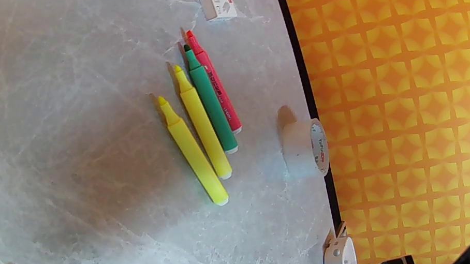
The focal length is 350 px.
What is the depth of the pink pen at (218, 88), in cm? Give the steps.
Real span ≈ 12.1 cm
Edge pixels: (189, 30), (239, 131)
Apparent span = √((239 − 189)² + (131 − 30)²) = 113 px
Depth = focal length × real span ÷ apparent span = 350 × 12.1 ÷ 113 = 37.5 cm
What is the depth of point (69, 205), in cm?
20.3
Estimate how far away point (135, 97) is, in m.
0.271
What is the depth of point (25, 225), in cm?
17.2
